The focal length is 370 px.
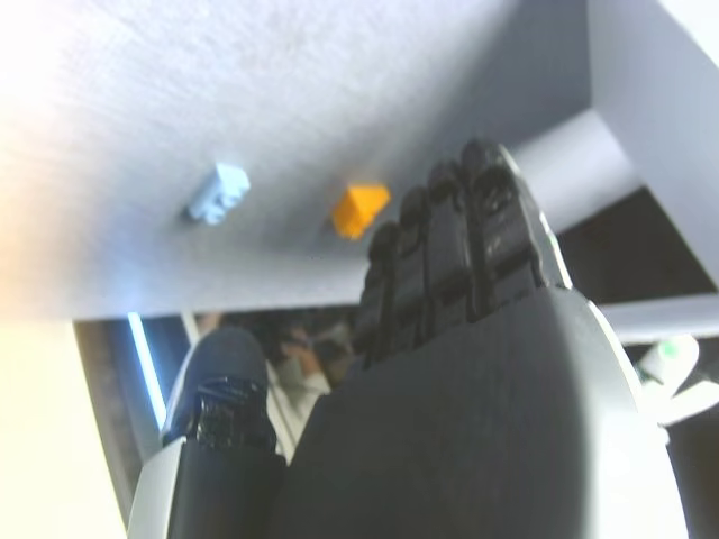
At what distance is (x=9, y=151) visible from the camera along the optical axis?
125mm

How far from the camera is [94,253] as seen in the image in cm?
19.8

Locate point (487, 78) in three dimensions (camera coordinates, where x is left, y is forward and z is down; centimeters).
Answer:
(-5.5, 20.0, -11.3)

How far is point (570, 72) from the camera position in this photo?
22.7cm

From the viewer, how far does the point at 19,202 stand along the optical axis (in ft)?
0.482

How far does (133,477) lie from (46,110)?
446 millimetres

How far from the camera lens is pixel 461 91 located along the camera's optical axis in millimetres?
202

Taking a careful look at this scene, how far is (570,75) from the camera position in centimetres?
23.1

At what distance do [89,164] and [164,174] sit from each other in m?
0.029

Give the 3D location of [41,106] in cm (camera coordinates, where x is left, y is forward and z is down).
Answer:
(11.1, 11.6, -5.9)

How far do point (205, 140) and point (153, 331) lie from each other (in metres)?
0.457

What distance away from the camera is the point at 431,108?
0.673 feet

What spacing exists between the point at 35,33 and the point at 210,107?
0.055 m

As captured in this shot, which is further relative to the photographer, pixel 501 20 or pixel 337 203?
pixel 337 203

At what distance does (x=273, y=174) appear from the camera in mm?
201

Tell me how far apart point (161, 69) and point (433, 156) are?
0.172 m

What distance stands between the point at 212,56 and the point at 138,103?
1.27 inches

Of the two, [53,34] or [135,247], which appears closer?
[53,34]

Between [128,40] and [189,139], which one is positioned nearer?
[128,40]

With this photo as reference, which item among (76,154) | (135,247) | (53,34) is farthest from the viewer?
(135,247)

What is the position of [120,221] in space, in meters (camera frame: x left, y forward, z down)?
(0.132, 0.185, -0.033)

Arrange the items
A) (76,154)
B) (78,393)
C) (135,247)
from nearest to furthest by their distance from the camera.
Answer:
(76,154) → (135,247) → (78,393)

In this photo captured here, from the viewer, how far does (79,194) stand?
15.7 centimetres
